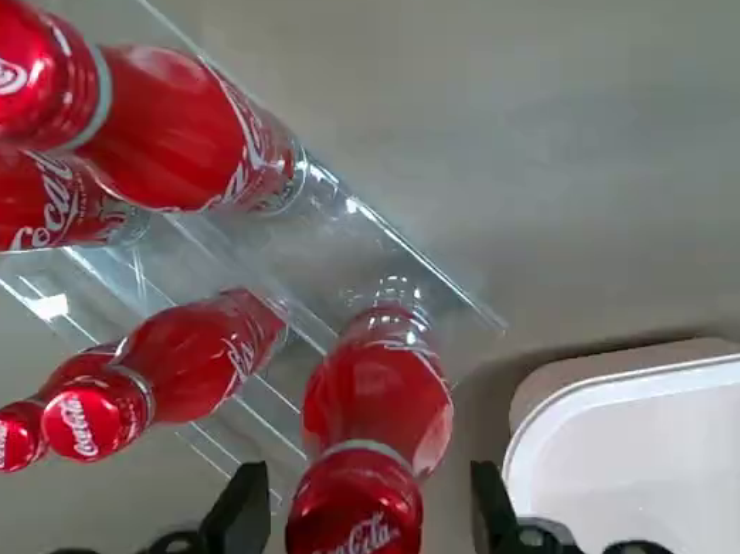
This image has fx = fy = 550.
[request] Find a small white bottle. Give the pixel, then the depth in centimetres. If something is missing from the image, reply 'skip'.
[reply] skip
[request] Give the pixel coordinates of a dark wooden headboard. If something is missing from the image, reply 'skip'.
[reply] skip
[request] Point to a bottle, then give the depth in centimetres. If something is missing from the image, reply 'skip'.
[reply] <374, 404>, 15 cm
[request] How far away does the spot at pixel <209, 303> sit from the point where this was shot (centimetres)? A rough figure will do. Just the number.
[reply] 28
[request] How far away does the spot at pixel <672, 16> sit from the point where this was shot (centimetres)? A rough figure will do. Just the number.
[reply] 40
